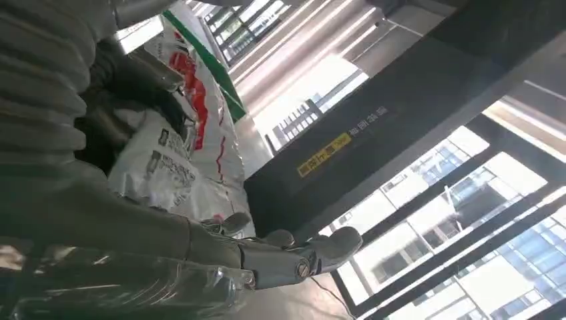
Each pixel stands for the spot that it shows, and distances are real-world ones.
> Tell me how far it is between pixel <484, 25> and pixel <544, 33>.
about 71 millimetres
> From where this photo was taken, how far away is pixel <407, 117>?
about 384 millimetres
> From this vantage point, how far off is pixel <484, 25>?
about 389 millimetres
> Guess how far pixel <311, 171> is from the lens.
about 429 millimetres
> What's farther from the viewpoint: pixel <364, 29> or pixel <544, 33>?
pixel <364, 29>
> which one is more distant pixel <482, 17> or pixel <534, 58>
pixel <482, 17>
